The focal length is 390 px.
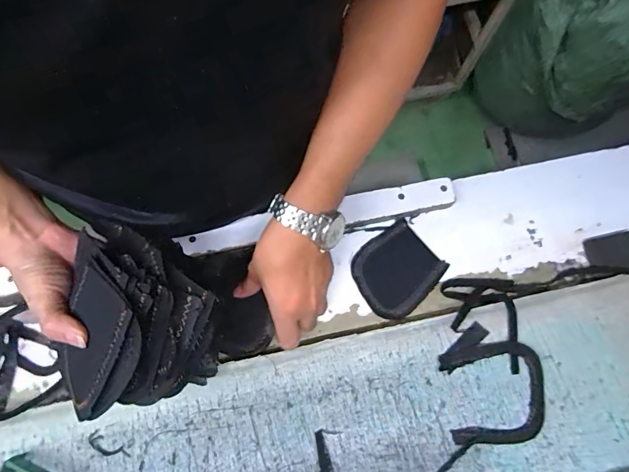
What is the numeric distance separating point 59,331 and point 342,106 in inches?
11.73

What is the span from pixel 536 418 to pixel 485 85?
4.442 ft

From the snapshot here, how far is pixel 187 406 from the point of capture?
0.403 m

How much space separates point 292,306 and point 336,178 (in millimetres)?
134

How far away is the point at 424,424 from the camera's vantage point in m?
0.403

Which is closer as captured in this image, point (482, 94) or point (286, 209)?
point (286, 209)

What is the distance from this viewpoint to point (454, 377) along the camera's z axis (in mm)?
416

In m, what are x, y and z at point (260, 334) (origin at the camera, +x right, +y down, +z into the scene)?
(-0.062, 0.114, 0.443)

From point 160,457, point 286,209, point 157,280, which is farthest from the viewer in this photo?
point 160,457

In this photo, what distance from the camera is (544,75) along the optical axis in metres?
1.121

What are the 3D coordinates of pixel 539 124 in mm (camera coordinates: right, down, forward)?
(890, -443, 1526)

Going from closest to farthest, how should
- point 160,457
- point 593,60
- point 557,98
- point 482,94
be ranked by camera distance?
point 160,457
point 593,60
point 557,98
point 482,94

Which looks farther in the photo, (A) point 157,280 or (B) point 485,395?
(B) point 485,395

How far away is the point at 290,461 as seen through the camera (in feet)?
1.283

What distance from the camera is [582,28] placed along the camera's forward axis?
97.6cm

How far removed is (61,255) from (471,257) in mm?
454

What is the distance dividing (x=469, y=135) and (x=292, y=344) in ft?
5.266

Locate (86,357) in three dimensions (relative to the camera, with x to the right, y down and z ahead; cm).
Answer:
(-18.3, 9.8, 30.9)

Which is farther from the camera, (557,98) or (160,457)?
(557,98)

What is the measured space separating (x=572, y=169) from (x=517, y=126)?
127.9 cm

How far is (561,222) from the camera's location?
0.502 meters

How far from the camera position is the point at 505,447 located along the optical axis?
398 mm

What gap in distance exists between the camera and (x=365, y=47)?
316 mm
